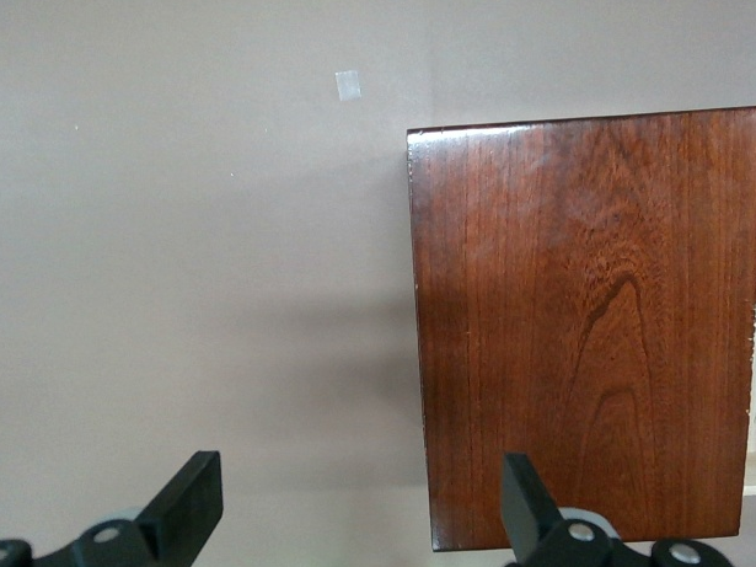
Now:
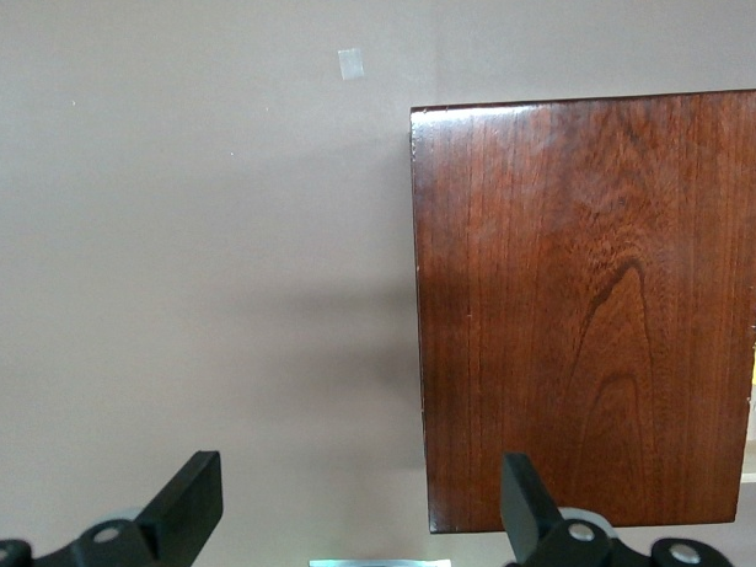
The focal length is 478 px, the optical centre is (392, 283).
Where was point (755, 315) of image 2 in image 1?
[751, 327]
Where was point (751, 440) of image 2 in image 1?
[752, 452]
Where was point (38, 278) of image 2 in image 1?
[40, 300]
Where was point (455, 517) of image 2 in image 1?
[457, 534]
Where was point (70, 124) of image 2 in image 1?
[73, 148]
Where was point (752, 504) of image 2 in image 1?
[755, 518]
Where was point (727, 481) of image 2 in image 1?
[729, 494]
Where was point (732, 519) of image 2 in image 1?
[735, 533]
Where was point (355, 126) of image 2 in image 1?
[353, 145]
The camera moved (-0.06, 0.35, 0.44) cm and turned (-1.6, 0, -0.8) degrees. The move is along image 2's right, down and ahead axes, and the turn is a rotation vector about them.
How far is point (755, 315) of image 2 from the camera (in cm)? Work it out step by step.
Same point in image 1: (751, 327)
Lens distortion: small
Corrected for the turn = (751, 327) rotated by (1.6, 0, 0.8) degrees = (750, 319)
Disparity in x = 750 - 755 = -5 px, too small to triangulate
Depth by eye: about 35.4 cm
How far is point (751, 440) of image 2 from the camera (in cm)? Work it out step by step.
Same point in image 1: (752, 452)
Lens distortion: small
Corrected for the turn = (752, 452) rotated by (1.6, 0, 0.8) degrees = (746, 442)
Disparity in x = 746 - 751 = -5 px, too small to triangulate
Depth by eye: about 47.3 cm
